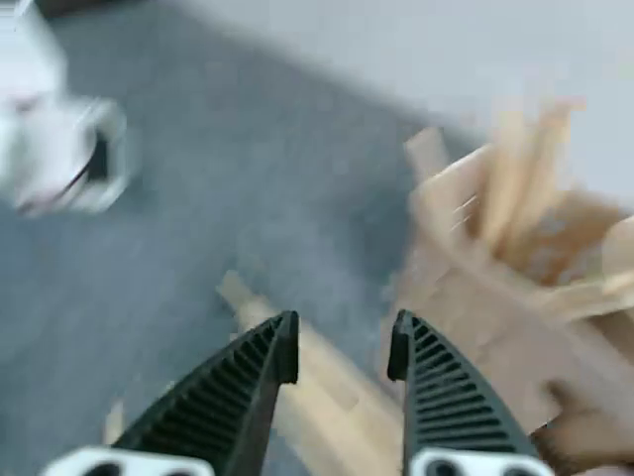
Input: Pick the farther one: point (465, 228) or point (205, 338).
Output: It's point (205, 338).
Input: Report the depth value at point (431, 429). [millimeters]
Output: Depth: 84 mm.
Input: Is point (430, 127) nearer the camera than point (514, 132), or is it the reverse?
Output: Point (514, 132).
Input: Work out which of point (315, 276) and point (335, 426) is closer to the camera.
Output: Going with point (335, 426).
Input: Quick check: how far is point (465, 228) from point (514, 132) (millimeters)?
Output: That's roughly 58 mm.
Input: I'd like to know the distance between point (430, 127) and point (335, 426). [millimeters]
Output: Around 335 mm.
